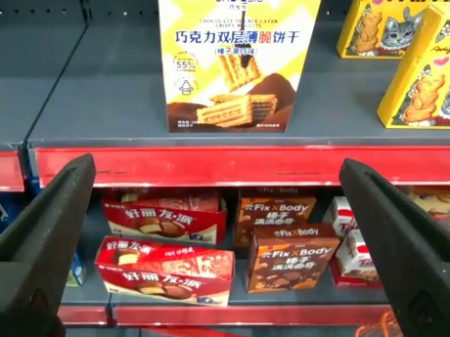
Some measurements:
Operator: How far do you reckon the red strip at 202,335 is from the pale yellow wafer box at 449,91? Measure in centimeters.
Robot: ~54.9 cm
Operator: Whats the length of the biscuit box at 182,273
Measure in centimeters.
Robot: ~22.1 cm
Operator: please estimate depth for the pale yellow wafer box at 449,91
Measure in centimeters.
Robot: ~27.9 cm
